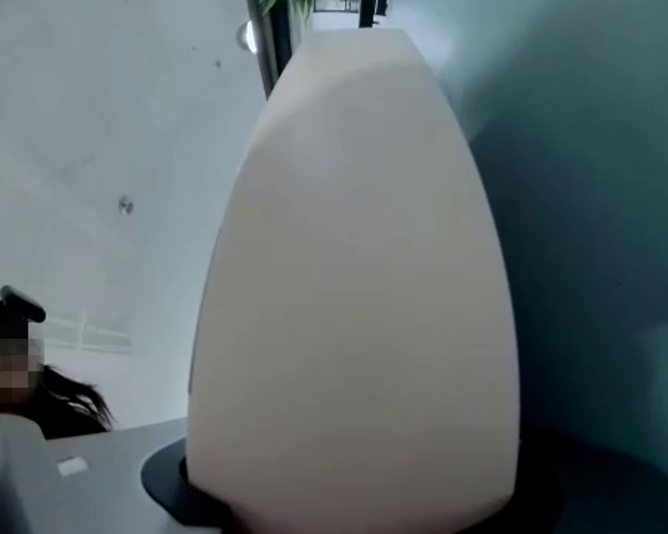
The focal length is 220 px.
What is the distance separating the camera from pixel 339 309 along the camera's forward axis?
0.061 metres

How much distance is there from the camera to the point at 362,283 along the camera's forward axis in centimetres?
6.3

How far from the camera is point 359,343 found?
0.057 m

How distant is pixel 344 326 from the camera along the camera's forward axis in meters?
0.059

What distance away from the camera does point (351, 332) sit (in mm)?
58

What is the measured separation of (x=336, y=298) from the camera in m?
0.063
